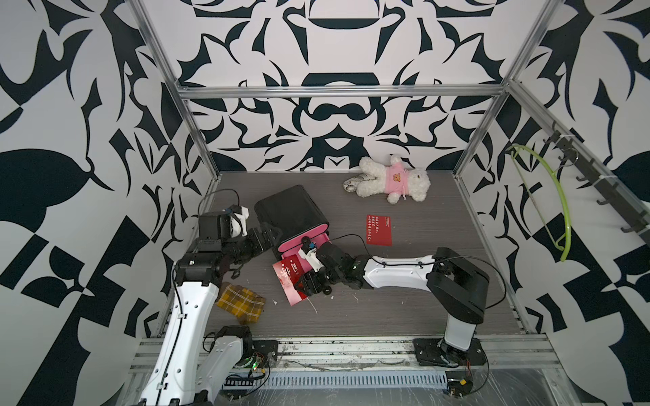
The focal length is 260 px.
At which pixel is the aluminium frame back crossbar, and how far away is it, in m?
(182, 90), 0.930 m
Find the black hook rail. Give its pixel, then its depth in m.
(640, 223), 0.512 m
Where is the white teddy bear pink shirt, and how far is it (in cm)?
(398, 180), 109.3 cm
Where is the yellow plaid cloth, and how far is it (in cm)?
(249, 305), 83.0 cm
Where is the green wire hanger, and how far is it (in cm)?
(559, 246), 70.1 cm
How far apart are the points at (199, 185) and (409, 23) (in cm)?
100.4
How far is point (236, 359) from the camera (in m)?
0.619
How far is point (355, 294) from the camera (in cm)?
87.0
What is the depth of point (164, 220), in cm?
89.7
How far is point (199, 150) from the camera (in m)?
1.127
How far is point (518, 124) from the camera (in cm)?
89.5
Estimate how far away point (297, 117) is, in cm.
105.5
